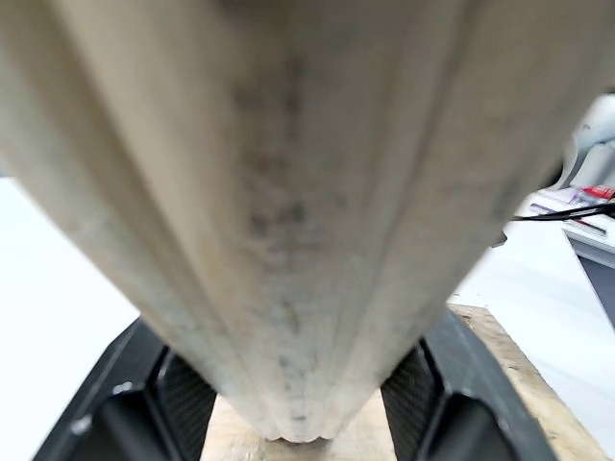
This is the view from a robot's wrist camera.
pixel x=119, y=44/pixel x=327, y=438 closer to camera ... pixel x=119, y=44
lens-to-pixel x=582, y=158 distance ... 22.1 centimeters
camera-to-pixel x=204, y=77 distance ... 2.8 centimeters
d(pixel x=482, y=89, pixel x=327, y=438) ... 10.3 centimeters
